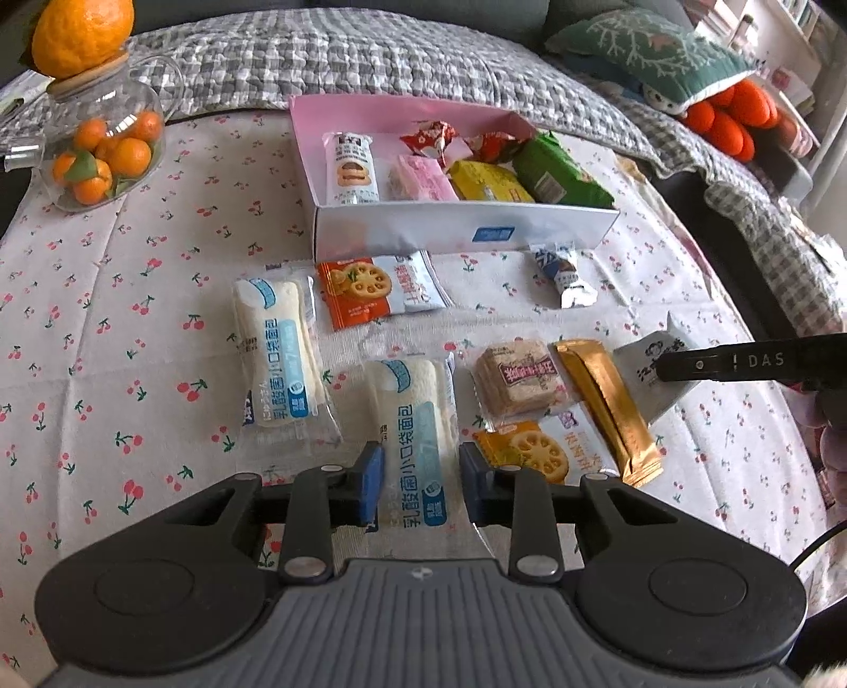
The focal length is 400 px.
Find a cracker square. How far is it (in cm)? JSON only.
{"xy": [516, 384], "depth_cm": 19.5}
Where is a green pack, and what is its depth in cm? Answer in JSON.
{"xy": [561, 172], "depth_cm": 29.1}
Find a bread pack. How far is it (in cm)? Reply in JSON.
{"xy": [416, 440], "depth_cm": 14.3}
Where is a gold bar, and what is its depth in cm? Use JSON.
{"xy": [609, 408], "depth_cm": 20.7}
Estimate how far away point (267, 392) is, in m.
0.17
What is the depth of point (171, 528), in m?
0.06
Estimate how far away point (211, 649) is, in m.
0.04
